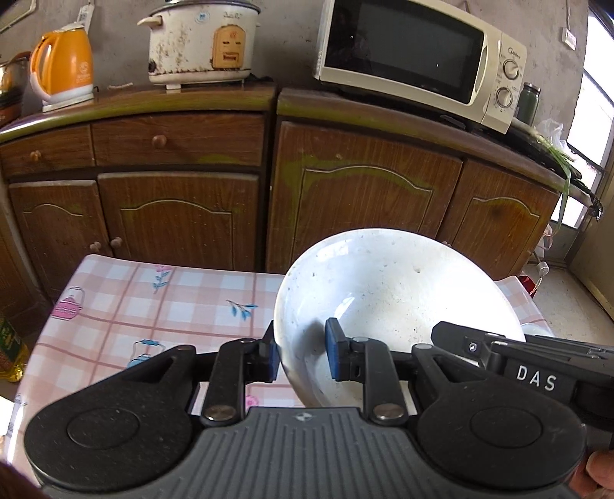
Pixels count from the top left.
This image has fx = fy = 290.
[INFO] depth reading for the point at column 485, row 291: 16.3 centimetres
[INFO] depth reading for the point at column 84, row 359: 27.0 centimetres
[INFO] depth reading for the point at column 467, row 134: 47.1 centimetres
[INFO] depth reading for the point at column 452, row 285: 17.9 centimetres
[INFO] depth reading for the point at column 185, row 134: 45.0 centimetres
